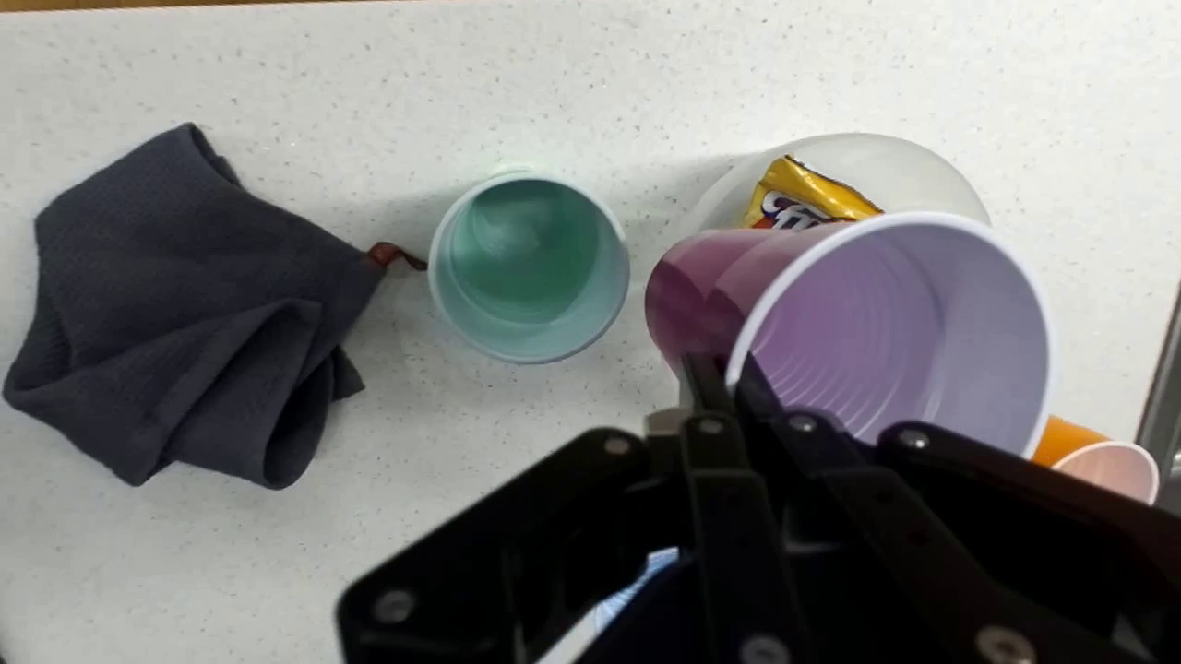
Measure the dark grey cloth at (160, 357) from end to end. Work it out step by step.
Real span ≈ 17.6 cm
Opposite edges: (91, 456), (269, 204)
Span in pixels = sqrt((269 - 91)^2 + (456 - 204)^2) = 309 px
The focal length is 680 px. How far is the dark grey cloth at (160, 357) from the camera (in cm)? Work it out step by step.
Distance = focal length * real span / span in pixels = 680 * 17.6 / 309 = 38.7 cm
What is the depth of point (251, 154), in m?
0.381
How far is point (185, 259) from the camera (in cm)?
37.6
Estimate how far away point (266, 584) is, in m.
0.488
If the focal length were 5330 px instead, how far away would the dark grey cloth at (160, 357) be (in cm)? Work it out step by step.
Distance = focal length * real span / span in pixels = 5330 * 17.6 / 309 = 303.6 cm
